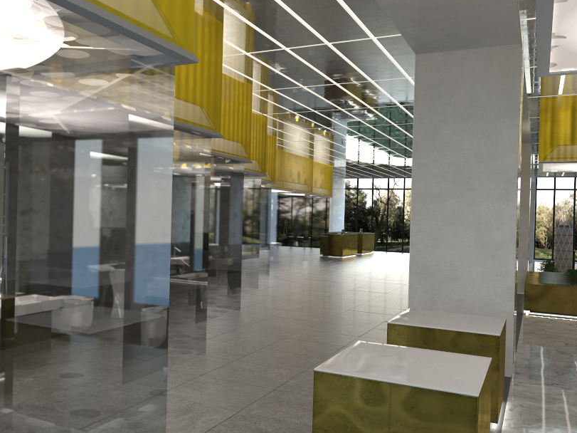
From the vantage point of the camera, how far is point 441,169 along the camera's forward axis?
11036mm

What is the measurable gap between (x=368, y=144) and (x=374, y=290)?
8616 millimetres

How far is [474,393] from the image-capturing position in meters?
5.00

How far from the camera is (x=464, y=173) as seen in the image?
10.9 meters

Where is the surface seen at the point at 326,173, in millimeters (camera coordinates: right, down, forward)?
(2241, -2698, 39282)

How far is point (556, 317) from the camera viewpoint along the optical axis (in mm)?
18022

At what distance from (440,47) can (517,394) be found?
5.57 metres

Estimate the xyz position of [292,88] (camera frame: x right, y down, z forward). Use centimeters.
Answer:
(7, -340, 1650)

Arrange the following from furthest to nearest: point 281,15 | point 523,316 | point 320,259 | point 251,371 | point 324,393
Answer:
1. point 320,259
2. point 523,316
3. point 281,15
4. point 251,371
5. point 324,393

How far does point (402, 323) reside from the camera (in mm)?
8152

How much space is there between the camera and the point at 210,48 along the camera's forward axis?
411 inches

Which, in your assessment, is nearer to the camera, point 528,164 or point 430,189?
point 430,189

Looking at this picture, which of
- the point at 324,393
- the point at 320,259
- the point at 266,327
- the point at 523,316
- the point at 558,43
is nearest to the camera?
the point at 324,393

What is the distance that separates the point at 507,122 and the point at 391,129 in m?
13.6

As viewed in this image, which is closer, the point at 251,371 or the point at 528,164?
the point at 251,371

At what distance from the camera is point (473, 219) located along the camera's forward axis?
1086cm

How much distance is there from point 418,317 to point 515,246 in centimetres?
277

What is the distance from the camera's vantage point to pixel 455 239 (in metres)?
10.9

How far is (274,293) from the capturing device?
20.0 metres

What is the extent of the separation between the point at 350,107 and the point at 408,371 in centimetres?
1464

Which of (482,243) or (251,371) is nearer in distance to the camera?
(251,371)

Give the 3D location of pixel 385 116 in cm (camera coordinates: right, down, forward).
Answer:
(312, -329, 2103)

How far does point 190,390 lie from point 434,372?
3.97 meters
